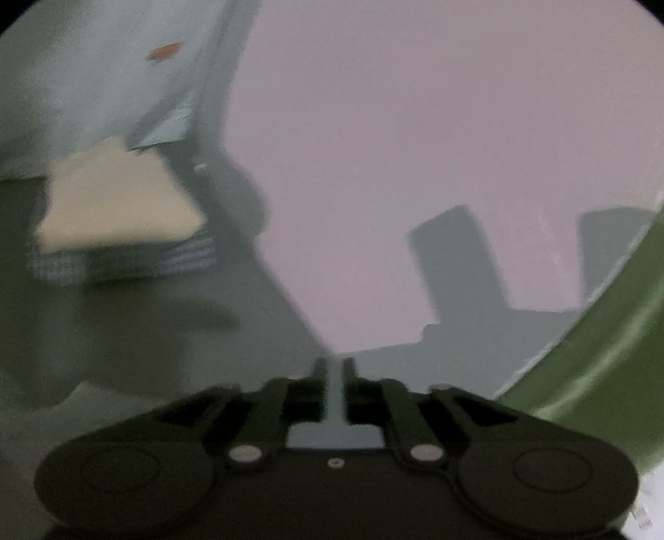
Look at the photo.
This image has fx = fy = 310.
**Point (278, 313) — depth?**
14.9 inches.

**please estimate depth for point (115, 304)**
11.1 inches.

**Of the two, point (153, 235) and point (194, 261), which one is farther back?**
Point (194, 261).

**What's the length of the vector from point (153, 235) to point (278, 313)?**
7.1 inches.

